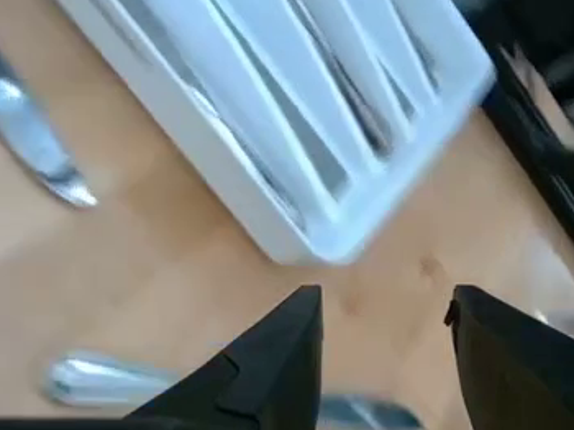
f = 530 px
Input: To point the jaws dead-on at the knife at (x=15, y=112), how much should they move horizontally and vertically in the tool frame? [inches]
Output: 6.2 left; 0.8 up
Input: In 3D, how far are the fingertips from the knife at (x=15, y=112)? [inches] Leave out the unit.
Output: 8.4
